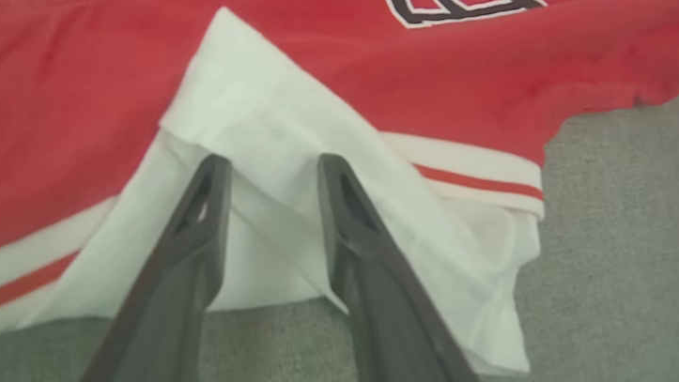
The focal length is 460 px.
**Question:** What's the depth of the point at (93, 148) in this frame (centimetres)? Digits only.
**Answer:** 9.3

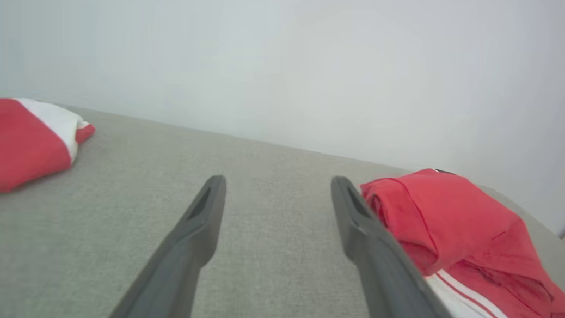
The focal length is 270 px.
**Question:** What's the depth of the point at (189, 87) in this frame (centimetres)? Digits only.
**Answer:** 54.8

